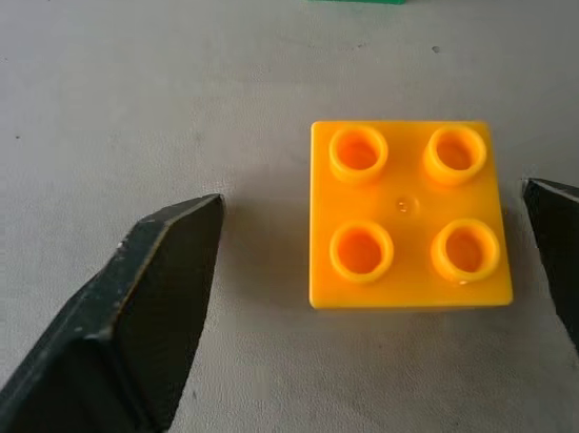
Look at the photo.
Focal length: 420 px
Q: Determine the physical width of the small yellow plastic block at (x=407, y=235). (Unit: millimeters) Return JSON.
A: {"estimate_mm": 37}
